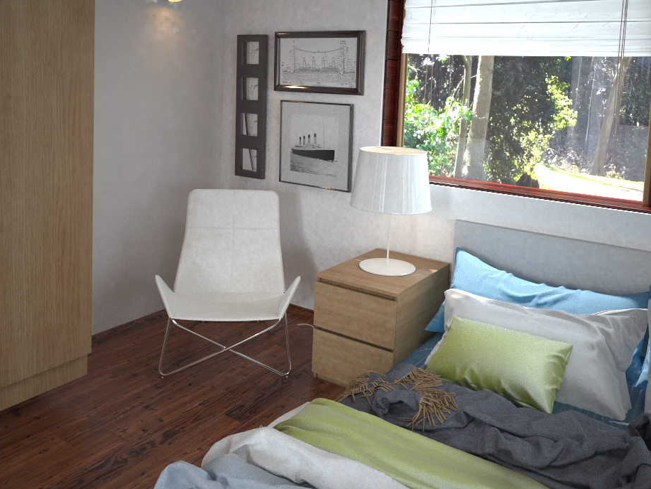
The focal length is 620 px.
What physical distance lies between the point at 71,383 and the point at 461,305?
1.80 meters

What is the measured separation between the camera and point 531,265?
3042 millimetres

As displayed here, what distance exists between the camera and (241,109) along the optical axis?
12.6 feet

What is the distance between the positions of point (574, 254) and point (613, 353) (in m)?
0.58

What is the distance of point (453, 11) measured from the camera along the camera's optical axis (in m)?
3.12

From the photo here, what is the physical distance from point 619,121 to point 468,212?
0.83 metres

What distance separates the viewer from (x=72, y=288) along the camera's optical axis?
2608 mm

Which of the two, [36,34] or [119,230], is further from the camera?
[119,230]

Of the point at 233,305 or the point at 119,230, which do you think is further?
the point at 119,230

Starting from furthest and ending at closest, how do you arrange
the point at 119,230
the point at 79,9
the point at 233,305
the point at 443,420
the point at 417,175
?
the point at 119,230, the point at 233,305, the point at 417,175, the point at 79,9, the point at 443,420

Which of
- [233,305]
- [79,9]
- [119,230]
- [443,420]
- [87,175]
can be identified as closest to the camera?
[443,420]

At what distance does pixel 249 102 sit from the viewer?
3.78 meters

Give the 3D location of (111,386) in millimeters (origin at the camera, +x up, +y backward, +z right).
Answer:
(-635, -2972, -978)

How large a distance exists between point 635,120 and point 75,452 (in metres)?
2.72

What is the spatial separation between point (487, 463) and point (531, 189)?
5.35 feet

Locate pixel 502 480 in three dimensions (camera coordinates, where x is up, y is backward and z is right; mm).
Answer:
(-623, -1830, 477)

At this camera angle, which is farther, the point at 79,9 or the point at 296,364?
the point at 296,364

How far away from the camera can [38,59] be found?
2243mm

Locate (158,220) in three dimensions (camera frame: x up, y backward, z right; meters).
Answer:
(0.14, -3.72, -1.00)

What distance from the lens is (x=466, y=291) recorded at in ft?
9.59

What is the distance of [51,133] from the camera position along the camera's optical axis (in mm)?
2360

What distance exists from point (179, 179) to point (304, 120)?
861 mm

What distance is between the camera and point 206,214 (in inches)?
136
